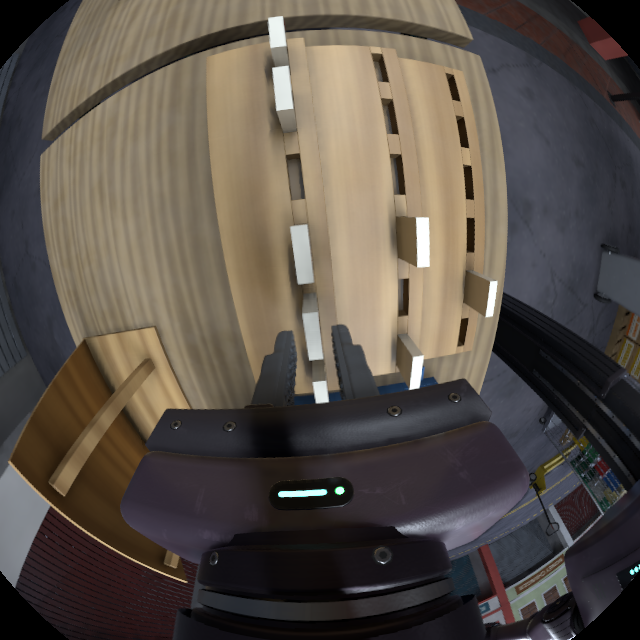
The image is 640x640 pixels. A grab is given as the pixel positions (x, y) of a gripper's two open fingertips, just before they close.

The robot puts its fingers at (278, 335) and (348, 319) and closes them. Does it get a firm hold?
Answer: Yes

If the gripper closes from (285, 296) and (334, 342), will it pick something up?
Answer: Yes

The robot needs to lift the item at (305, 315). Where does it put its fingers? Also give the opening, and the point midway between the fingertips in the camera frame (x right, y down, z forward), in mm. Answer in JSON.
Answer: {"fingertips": [[292, 322], [333, 317]], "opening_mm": 32, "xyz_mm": [-6, 0, 194]}

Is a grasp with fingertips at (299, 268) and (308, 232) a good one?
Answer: No

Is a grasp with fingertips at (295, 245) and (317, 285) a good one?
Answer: No

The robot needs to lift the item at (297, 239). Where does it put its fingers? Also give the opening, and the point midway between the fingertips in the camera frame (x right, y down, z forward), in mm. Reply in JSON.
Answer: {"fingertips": [[281, 252], [326, 246]], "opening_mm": 33, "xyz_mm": [-12, -51, 171]}

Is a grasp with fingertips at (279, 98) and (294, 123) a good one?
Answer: No

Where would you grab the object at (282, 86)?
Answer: [[263, 110], [309, 104]]

